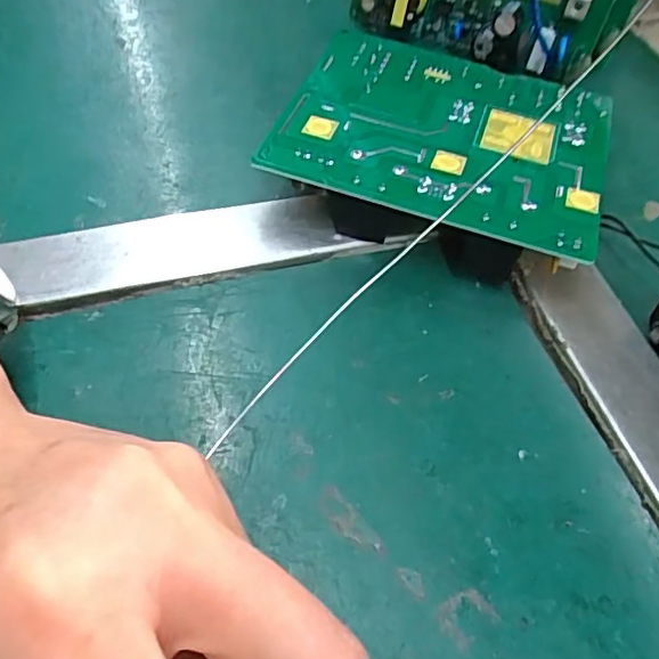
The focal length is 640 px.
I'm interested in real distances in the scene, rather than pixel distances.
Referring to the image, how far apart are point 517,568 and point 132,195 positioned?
7.83 inches

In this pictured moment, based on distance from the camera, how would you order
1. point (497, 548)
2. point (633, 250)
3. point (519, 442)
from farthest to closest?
point (633, 250) → point (519, 442) → point (497, 548)

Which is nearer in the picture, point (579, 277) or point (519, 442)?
point (519, 442)

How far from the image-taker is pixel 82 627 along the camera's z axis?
0.09 m

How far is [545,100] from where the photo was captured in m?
0.28

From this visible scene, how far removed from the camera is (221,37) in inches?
13.22

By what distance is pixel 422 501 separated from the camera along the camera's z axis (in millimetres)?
199

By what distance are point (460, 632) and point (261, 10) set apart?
1.062ft

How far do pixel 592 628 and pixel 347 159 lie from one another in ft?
0.58

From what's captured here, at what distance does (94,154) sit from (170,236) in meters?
0.07

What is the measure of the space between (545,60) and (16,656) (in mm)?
336

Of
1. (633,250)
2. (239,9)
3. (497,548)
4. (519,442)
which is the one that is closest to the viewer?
(497,548)

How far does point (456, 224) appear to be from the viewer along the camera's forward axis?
226 mm

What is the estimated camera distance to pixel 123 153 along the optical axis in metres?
0.28

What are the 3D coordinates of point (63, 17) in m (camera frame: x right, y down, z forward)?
(-0.142, -0.166, 0.339)

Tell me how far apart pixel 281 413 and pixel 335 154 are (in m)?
0.10

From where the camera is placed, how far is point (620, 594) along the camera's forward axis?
0.19m

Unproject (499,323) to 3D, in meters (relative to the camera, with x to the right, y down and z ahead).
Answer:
(0.065, -0.002, 0.242)

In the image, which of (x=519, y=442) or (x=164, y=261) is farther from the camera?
(x=164, y=261)

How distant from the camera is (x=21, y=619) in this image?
0.294 ft

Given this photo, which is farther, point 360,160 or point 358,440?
point 360,160

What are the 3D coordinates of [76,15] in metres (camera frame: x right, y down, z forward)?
(-0.135, -0.168, 0.341)

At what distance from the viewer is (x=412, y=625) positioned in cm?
17.7
